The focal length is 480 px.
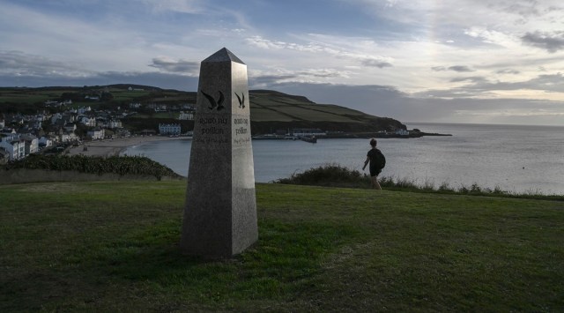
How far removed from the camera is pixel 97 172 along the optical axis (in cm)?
2014

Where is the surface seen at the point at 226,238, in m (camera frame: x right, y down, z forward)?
(-0.78, 1.16, 6.80)

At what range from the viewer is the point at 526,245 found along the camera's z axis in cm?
741

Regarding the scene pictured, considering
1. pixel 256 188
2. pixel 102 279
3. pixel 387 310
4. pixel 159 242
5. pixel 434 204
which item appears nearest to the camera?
pixel 387 310

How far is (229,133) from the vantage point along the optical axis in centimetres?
679

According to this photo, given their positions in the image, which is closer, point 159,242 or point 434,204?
point 159,242

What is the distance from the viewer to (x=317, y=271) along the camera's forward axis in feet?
20.1

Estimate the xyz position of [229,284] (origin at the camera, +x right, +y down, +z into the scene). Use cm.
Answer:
(-64, 156, 583)

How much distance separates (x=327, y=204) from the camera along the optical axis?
11.0m

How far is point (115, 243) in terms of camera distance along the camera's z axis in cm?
738

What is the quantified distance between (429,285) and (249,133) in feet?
11.1

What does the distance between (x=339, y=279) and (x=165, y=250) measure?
8.89 feet

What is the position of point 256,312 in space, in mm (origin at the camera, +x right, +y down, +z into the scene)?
(-261, 1622, 4977)

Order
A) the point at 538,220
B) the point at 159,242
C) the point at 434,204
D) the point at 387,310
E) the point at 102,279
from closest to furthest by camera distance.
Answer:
1. the point at 387,310
2. the point at 102,279
3. the point at 159,242
4. the point at 538,220
5. the point at 434,204

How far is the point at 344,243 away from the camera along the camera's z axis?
7.36 metres

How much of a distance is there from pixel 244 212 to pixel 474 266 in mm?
3276

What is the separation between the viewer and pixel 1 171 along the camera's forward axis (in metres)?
18.3

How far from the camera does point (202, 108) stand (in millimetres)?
6914

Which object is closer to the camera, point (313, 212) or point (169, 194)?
point (313, 212)

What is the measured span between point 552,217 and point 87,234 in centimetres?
897

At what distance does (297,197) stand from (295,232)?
14.2 feet

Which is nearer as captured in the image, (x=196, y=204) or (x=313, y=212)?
(x=196, y=204)

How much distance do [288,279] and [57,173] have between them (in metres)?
16.1
